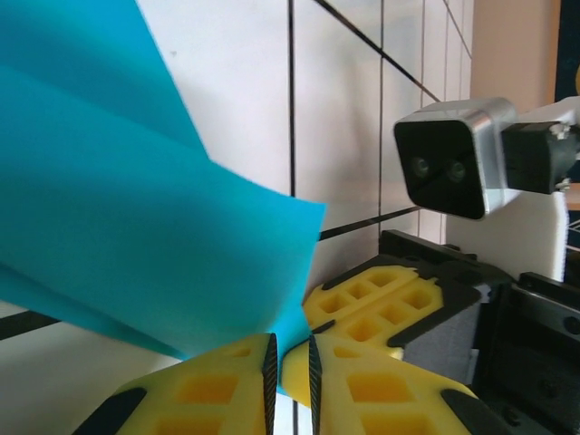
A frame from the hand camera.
How far do you reckon the surface at (152, 233) is from the surface at (99, 352)? (Unit: centimeters) Return JSON.
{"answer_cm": 2.8}
How far do you reckon the surface at (339, 397) is from the surface at (273, 372)? (Unit: centimeters) Return JSON.
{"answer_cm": 2.7}
How far do you reckon the surface at (385, 210) is from the surface at (373, 89)? (Unit: centimeters) Return JSON.
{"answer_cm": 7.6}
Need the farther of the surface at (40, 312) and the surface at (373, 89) from the camera. Return JSON.
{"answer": "surface at (373, 89)"}
From where this photo was taken, how far away is the surface at (339, 397)? (Unit: centimeters) Return JSON.
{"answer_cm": 6.2}
The surface at (273, 372): more than 20 cm from the lens or not? Return JSON.
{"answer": false}
